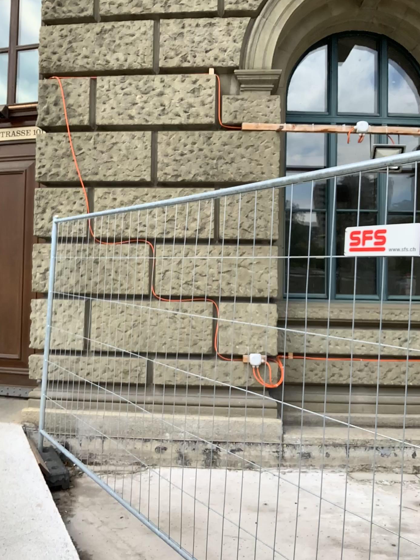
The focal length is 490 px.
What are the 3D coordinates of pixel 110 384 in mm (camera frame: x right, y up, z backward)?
(-886, -929, -4348)

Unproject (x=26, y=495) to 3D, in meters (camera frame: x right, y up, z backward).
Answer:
(-1.14, -1.34, -3.04)

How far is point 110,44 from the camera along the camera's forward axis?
14.6 feet

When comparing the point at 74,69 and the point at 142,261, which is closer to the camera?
the point at 142,261

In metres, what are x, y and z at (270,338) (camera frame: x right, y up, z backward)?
(0.53, -0.51, -4.27)

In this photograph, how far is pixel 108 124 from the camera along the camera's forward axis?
443 cm

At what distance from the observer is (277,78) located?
4.30 m

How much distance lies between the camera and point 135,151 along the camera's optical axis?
4.39m

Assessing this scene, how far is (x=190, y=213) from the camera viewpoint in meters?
4.26

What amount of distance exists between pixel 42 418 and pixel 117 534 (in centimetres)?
173

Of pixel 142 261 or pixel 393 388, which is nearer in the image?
pixel 142 261

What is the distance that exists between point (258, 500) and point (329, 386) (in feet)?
4.59

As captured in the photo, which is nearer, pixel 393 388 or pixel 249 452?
pixel 249 452

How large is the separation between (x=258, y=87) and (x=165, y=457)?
3.32m

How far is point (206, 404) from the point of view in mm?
4232

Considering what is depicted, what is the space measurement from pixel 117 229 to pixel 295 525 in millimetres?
2654

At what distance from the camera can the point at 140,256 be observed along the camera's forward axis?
412 centimetres

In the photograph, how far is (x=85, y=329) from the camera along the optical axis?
171 inches

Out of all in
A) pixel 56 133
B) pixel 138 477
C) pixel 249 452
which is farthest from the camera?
pixel 56 133

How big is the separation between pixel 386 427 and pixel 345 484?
76 cm

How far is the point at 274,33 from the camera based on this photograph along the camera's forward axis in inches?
169

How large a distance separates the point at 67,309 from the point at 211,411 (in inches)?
61.8

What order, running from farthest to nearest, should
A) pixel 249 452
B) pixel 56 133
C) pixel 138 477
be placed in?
pixel 56 133 → pixel 249 452 → pixel 138 477
